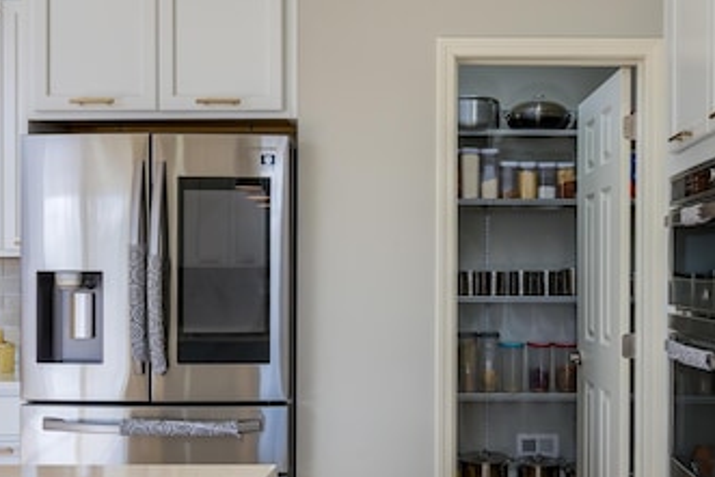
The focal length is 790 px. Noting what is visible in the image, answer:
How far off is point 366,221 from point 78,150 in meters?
0.99

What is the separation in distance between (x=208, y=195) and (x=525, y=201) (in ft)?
6.47

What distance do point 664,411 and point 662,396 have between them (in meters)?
0.05

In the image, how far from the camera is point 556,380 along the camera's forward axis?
4270mm

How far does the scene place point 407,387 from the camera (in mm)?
2785

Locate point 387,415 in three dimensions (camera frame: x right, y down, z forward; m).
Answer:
(0.11, 0.63, 2.78)

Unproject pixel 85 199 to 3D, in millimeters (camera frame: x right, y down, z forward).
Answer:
(-909, -126, 2809)

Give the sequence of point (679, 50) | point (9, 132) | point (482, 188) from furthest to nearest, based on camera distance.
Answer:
point (482, 188) > point (9, 132) > point (679, 50)

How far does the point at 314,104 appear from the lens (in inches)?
113

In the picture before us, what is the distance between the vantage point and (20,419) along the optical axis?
2.94 m

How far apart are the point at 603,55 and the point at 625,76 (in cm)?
14

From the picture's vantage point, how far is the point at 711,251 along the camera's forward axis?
6.96ft

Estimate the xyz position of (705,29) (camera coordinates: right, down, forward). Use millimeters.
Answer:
(1021, -615, 2265)

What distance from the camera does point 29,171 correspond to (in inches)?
112

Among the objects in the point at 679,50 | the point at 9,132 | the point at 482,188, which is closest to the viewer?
the point at 679,50

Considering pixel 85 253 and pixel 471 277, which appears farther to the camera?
pixel 471 277

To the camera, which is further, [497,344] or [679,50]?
[497,344]

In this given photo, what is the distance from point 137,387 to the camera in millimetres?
2757

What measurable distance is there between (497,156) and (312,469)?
2.26m

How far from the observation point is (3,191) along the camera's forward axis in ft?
11.2

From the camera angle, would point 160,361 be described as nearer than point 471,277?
Yes

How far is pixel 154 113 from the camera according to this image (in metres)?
2.95

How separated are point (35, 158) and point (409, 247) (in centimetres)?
131
